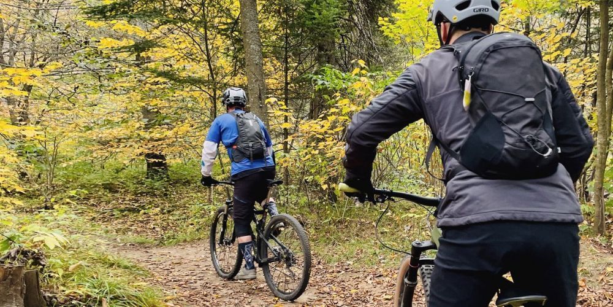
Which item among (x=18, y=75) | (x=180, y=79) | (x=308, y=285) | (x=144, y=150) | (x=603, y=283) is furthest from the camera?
(x=144, y=150)

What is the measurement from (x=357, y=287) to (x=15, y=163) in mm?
6856

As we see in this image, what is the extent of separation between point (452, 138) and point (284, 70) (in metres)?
8.06

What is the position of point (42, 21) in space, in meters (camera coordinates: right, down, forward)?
(-5.12, -2.55, 8.06)

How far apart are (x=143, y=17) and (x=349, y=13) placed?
4.36 m

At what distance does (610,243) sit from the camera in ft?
18.5

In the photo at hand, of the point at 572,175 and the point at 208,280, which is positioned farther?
the point at 208,280

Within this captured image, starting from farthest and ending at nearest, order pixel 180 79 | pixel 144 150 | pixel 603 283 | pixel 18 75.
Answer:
pixel 144 150
pixel 180 79
pixel 18 75
pixel 603 283

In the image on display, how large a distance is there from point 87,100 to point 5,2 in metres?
3.00

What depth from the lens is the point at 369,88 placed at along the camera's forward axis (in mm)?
6477

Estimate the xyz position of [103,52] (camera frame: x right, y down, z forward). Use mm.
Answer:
(-4331, -2156, 8883)

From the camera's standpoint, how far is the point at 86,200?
1179 centimetres

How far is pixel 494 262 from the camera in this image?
5.12ft

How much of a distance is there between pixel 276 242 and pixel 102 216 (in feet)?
24.3

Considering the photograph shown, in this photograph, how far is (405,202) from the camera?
318 inches

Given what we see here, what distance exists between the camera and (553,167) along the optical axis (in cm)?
157

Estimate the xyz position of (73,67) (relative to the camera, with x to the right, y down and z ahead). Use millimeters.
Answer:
(-4671, -1712, 8320)

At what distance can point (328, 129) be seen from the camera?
26.6 ft

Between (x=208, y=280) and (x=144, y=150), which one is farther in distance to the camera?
(x=144, y=150)

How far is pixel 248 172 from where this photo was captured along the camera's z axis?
5.00m

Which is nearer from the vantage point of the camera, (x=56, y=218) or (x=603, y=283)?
(x=603, y=283)

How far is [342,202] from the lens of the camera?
7797 millimetres

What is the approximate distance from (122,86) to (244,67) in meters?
3.38
